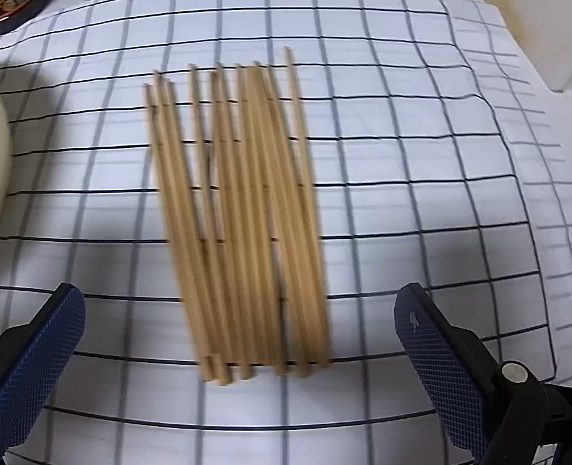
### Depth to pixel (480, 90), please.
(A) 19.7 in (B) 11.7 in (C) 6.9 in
(B)

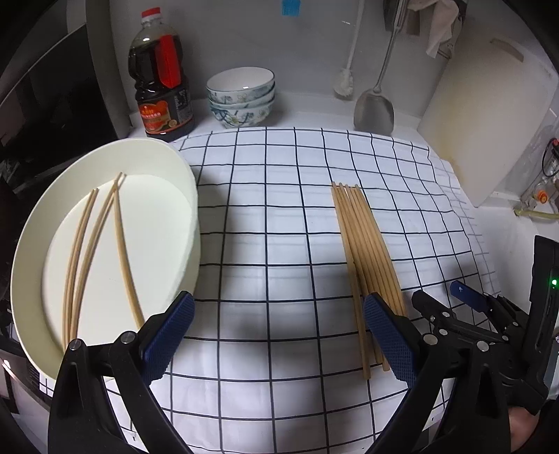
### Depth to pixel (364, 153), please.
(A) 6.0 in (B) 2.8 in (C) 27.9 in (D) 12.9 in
(D)

